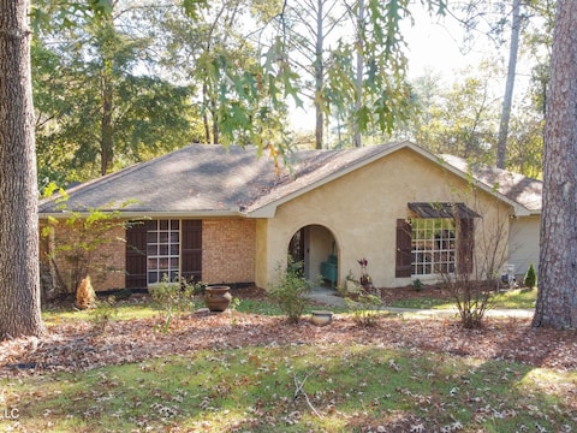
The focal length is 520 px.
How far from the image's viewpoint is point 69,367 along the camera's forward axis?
285 inches

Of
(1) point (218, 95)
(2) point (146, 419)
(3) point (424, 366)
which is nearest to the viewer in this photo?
(1) point (218, 95)

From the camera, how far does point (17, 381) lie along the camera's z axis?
261 inches

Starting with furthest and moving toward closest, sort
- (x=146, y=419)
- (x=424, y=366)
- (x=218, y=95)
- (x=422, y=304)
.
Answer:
(x=422, y=304) → (x=424, y=366) → (x=146, y=419) → (x=218, y=95)

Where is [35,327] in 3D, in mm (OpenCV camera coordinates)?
(-3990, 1757, 8442)

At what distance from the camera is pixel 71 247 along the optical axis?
12895 mm

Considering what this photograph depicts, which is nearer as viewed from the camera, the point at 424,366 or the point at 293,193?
the point at 424,366

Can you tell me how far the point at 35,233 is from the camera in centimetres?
861

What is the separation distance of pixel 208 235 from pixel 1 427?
33.1 feet

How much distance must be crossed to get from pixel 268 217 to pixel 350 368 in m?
7.35

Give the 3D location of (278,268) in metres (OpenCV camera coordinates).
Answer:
(-0.27, 1.44, 14.36)

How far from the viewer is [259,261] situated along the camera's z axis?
15377mm

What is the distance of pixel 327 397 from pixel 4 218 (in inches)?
224

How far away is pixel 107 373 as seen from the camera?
6.95 meters

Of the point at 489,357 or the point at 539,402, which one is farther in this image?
the point at 489,357

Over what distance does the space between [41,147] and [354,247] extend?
16801mm

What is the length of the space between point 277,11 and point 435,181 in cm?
715

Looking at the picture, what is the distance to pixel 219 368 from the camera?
7.14m

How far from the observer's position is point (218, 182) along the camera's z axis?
54.0 ft

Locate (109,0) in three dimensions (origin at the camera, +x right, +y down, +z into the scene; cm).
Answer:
(-165, -200, 492)

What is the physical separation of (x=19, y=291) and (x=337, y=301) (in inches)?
314

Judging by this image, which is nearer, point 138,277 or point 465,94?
point 138,277

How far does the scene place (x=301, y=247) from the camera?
57.3 feet
